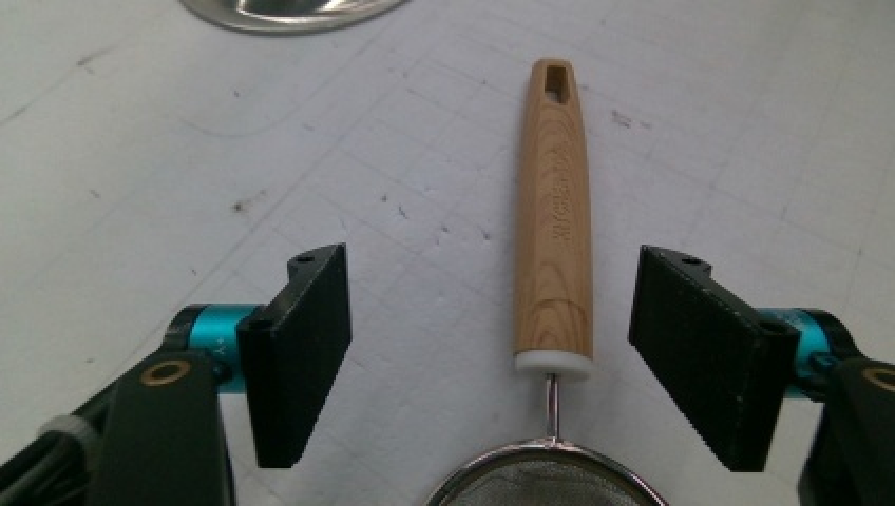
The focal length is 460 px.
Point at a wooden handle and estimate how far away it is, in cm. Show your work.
Pixel: (551, 211)
Edges: (516, 220), (589, 220)
Apparent size = 589 − 516 = 73 px
Real size ≈ 2.2 cm
Distance = focal length × real size / apparent size = 460 × 2.2 / 73 = 13.9 cm
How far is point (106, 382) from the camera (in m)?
0.136
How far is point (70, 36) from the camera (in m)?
0.212
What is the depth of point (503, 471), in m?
0.118
